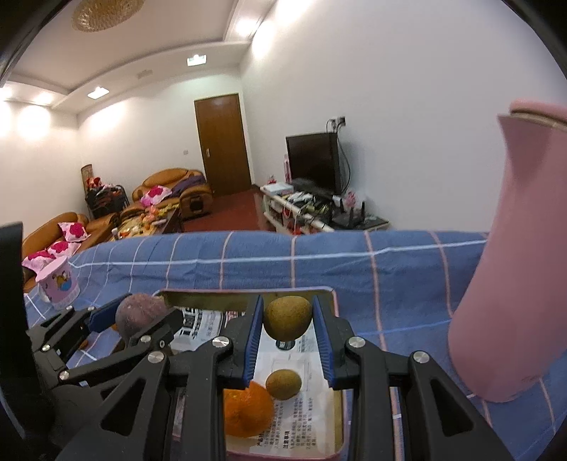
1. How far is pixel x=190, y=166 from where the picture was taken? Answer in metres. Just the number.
3.7
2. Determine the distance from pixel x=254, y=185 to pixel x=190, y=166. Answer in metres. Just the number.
1.4
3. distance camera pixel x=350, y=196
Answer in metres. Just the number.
1.4
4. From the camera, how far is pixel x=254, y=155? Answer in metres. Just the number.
3.8
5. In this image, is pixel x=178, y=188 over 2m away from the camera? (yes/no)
yes
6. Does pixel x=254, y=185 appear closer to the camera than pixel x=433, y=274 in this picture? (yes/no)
no
